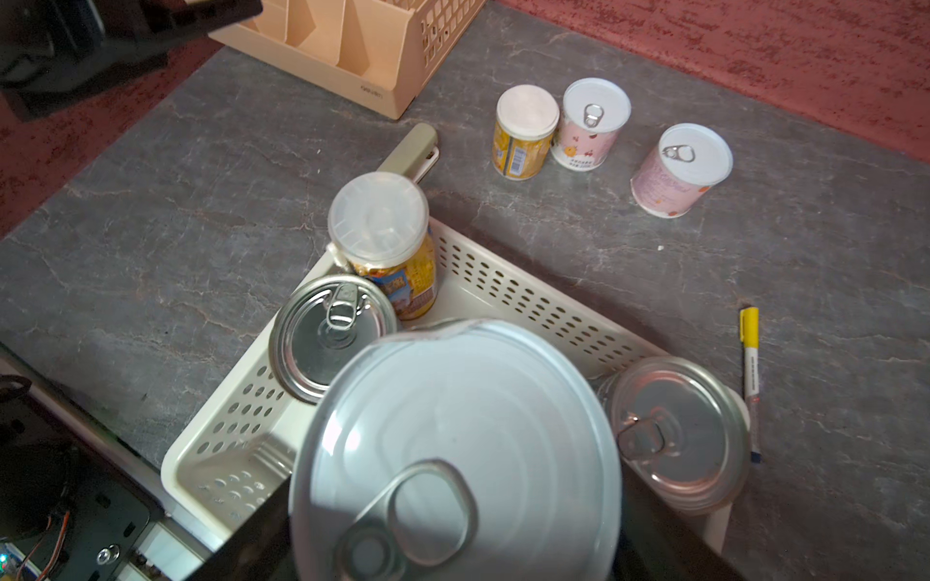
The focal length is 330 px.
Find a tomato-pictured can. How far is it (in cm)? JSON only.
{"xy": [528, 107], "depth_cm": 34.6}
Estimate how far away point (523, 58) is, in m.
0.480
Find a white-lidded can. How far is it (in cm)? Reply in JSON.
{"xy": [596, 101], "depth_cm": 37.0}
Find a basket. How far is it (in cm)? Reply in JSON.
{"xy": [369, 49], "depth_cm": 43.3}
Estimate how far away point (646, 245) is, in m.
0.375
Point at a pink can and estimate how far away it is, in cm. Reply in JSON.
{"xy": [689, 164], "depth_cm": 34.2}
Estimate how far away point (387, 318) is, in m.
0.227
